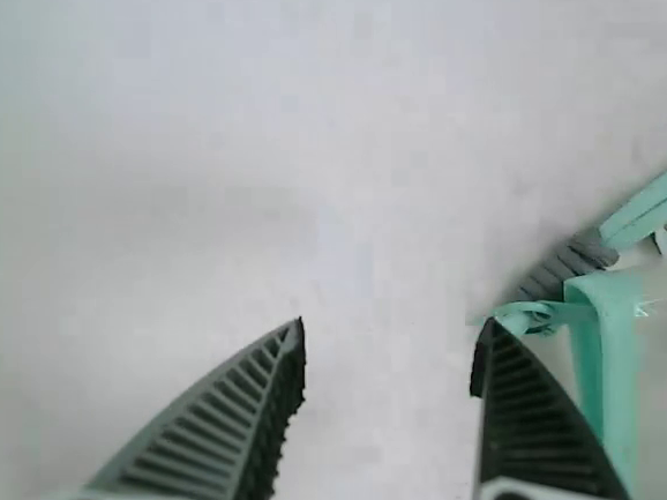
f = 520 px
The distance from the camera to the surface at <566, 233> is 18.9 cm.
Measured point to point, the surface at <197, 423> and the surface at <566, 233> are 14.9 cm apart.
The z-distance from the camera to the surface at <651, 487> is 20.8 cm.
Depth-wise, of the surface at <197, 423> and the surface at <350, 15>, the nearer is the surface at <197, 423>.
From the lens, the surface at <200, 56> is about 18.2 cm away.
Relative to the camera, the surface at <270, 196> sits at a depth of 19.2 cm.
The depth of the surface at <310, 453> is 21.5 cm.
